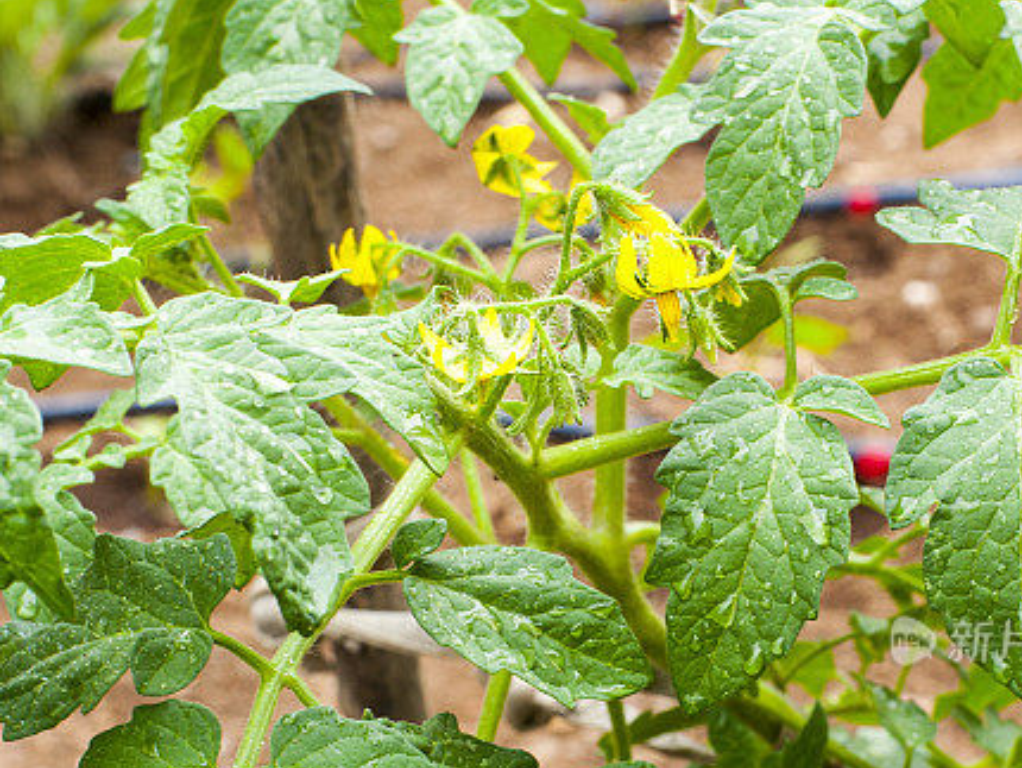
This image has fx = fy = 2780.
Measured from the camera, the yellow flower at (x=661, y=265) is 0.517 meters away.
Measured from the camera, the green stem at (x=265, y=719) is 0.512 meters away.
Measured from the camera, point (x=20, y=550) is 0.455 meters away.
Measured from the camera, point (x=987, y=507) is 0.495 meters away.
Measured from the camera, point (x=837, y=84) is 0.519 meters away.
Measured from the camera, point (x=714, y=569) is 0.507 meters away.
